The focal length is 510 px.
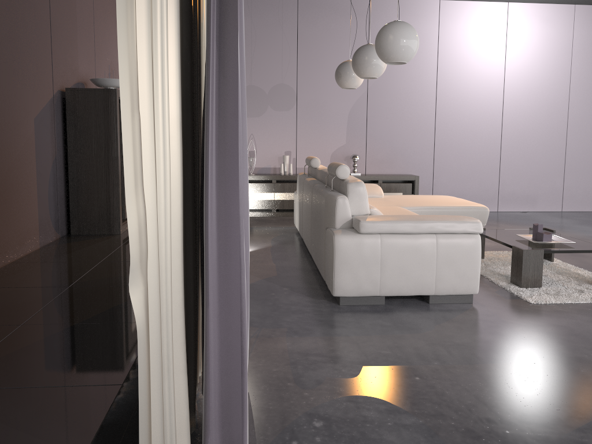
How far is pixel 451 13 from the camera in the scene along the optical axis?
23.7ft

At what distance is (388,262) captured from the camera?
3.11 meters

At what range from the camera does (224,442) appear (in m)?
1.59

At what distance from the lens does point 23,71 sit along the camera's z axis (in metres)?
3.10

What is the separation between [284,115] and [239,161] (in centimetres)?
568

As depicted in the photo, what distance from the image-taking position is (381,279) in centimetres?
313

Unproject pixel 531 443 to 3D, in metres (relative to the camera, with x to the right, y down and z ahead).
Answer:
(0.79, 0.83, 1.72)

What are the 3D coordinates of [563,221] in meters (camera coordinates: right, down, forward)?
(3.52, 0.32, 6.74)

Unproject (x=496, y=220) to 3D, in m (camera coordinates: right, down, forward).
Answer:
(2.63, 0.31, 6.73)

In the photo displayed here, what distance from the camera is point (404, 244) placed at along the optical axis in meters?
3.12

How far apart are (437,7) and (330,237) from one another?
5274mm

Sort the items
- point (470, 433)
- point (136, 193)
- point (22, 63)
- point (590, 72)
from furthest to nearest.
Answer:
point (590, 72)
point (22, 63)
point (470, 433)
point (136, 193)

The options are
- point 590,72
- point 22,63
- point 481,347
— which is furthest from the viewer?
point 590,72

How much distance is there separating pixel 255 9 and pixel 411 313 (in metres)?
5.25

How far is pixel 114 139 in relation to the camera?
148 inches

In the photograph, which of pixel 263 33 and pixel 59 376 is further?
pixel 263 33

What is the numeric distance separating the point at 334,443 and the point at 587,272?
3151 millimetres

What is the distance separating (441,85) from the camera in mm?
7308

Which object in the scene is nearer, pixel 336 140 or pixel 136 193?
pixel 136 193

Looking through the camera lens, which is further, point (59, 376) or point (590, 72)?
point (590, 72)

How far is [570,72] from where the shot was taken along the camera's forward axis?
7.46 metres

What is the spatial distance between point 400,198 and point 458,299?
2.38m

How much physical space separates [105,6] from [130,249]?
14.8ft
